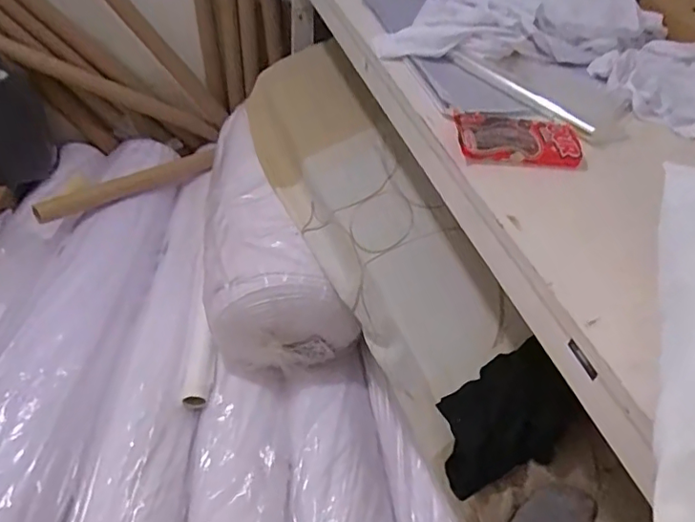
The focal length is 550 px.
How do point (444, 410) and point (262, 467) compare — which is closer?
point (444, 410)

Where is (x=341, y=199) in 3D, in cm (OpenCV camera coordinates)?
(-1.6, -16.1, 143.4)

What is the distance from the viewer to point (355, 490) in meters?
1.176

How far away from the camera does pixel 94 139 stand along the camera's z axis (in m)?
2.598

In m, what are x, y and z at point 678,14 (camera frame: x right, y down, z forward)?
(0.649, -0.482, 1.073)

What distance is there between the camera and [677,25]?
107.6 centimetres

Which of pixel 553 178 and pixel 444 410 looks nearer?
pixel 553 178

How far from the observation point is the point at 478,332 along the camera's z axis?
36.86 inches

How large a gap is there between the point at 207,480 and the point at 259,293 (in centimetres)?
41.2

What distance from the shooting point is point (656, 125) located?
2.929 feet

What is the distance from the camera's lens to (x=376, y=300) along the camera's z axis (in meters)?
1.051

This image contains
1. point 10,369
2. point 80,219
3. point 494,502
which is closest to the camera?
point 494,502

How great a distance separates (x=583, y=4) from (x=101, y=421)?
4.371 ft

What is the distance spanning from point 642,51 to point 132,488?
133.3 cm

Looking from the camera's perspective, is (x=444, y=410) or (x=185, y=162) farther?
(x=185, y=162)

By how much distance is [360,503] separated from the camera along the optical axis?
3.792 ft

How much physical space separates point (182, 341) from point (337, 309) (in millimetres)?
442

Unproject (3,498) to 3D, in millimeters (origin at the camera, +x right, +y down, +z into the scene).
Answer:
(-696, 480, 1106)

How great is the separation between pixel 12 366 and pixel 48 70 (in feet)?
5.230

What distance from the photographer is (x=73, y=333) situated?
1350 mm

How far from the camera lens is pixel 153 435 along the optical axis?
122.4 cm

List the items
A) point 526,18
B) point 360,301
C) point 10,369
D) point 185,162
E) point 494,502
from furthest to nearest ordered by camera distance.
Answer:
point 185,162 → point 10,369 → point 360,301 → point 526,18 → point 494,502

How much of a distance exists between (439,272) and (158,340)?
0.789 metres
